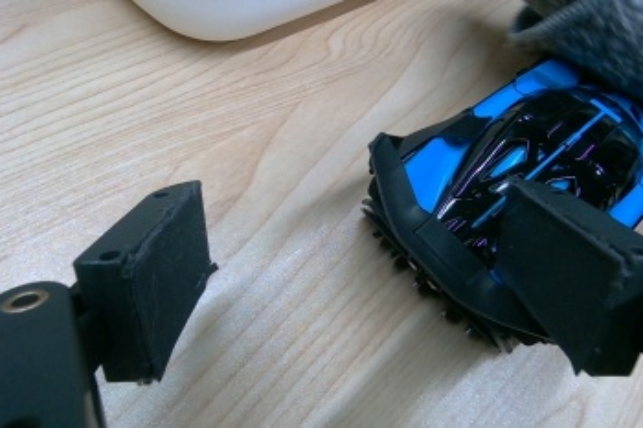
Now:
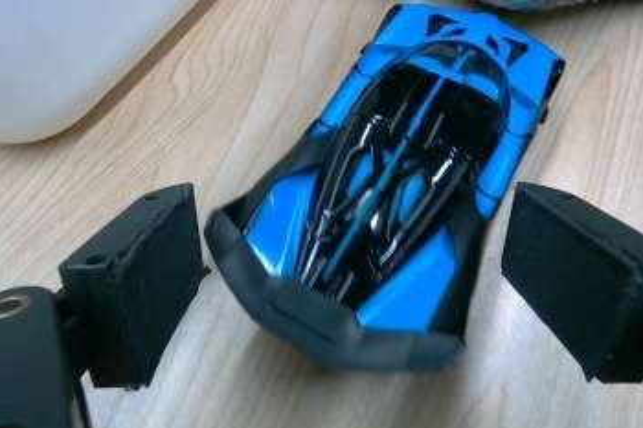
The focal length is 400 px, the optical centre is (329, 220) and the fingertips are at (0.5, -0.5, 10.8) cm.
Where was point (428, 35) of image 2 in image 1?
[580, 84]
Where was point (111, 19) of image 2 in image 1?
out of view
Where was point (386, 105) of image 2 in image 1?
[548, 114]
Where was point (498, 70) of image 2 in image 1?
[639, 133]
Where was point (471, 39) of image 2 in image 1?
[617, 101]
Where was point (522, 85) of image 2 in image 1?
out of view
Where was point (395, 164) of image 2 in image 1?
[548, 164]
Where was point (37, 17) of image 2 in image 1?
out of view
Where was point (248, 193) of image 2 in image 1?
[406, 137]
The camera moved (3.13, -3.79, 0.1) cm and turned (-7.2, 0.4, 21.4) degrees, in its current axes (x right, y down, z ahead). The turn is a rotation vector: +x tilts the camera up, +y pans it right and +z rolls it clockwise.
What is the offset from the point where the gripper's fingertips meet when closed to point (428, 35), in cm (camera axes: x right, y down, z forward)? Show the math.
Match in image 1: (580, 84)
Lens distortion: small
With the camera's turn undone = (580, 84) rotated by (7.2, -0.4, -21.4) degrees = (512, -62)
Shift in y = -62 - 35 = -97 px
Pixels from centre = -62 - 220 = -282 px
Depth = (focal length * move down - pixels from centre * move ahead) / shift = (400 * (-3.79) - (-282) * 0.1) / (-97) = (-1516 - (-28.2)) / (-97) = -1487.8 / (-97) = 15.3 cm
Right of the camera = (x - centre x) * depth / focal length = (428 - 329) * 15.3 / 400 = 3.8 cm
Down from the camera = (y - centre y) * depth / focal length = (35 - 220) * 15.3 / 400 = -7.1 cm
Offset = (right, down, depth) - fingertips = (3.8, -7.1, 15.3) - (0.5, -0.5, 10.8) = (3.3, -6.6, 4.5) cm
Between the fingers? no
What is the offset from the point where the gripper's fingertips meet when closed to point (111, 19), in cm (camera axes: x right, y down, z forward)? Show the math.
Match in image 1: out of view, so can't triangulate
Estimated depth ~ 14.3 cm
Right of the camera ~ -7.9 cm
Down from the camera ~ -7.3 cm
Offset = (right, down, depth) - fingertips = (-7.9, -7.3, 14.3) - (0.5, -0.5, 10.8) = (-8.4, -6.8, 3.5) cm
Between the fingers? no
